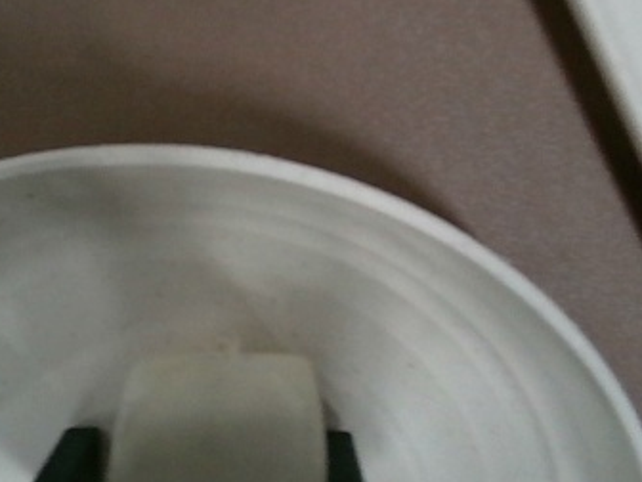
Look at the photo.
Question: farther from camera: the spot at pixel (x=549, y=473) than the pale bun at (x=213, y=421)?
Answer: Yes.

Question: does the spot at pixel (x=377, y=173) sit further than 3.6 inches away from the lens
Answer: Yes.

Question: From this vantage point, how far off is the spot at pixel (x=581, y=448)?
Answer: Approximately 14.6 centimetres.

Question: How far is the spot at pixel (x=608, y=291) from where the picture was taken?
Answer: Approximately 15.6 centimetres.

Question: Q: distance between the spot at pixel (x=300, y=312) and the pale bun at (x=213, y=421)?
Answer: Approximately 2.9 centimetres.

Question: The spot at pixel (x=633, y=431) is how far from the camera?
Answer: Approximately 13.6 centimetres.

